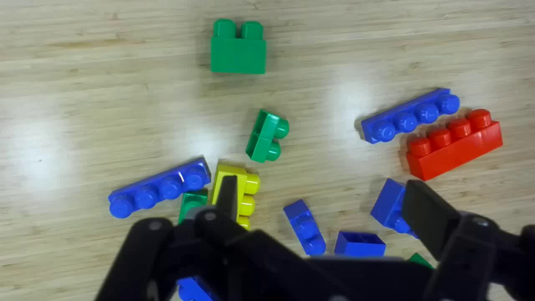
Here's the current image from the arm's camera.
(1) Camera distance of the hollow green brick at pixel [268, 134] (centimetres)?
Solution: Somewhere near 38.6 centimetres.
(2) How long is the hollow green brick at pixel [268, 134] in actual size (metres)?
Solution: That's around 0.064 metres.
